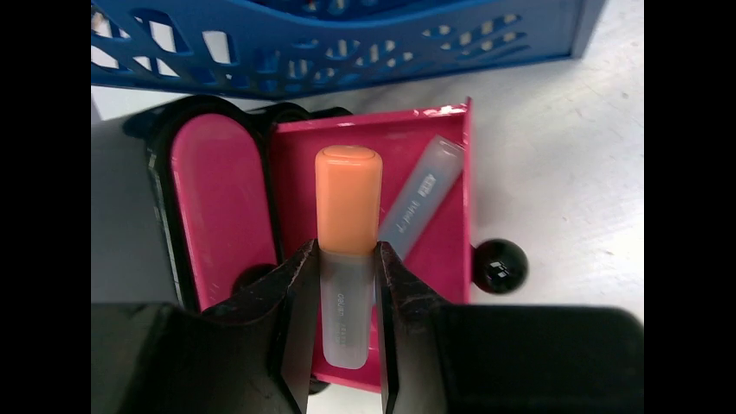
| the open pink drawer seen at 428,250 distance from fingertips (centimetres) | 9 |
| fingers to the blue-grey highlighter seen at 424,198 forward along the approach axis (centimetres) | 5 |
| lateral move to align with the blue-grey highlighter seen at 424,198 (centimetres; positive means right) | 4 |
